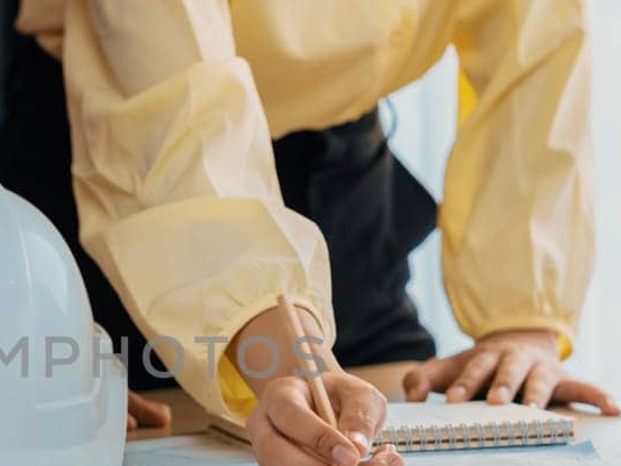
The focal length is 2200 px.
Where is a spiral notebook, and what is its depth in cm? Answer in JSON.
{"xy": [458, 428], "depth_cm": 147.1}
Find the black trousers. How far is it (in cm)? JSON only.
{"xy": [307, 186], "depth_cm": 195.8}
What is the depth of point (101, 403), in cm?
140.7
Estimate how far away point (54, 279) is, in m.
1.394
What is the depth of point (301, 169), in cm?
196.2
